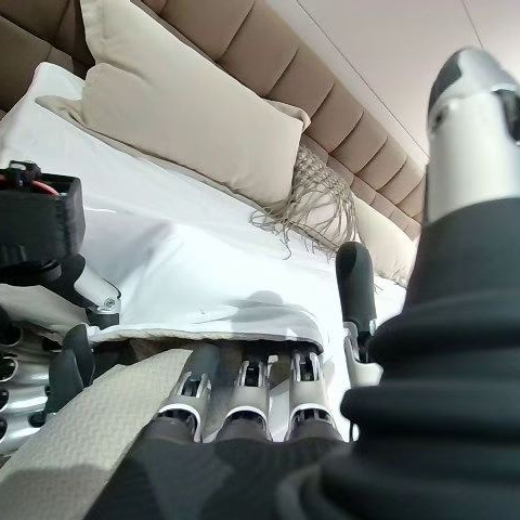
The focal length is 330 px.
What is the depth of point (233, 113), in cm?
86.5
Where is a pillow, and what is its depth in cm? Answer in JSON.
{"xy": [155, 96], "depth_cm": 71.2}
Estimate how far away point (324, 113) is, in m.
1.199
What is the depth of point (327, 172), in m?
1.130
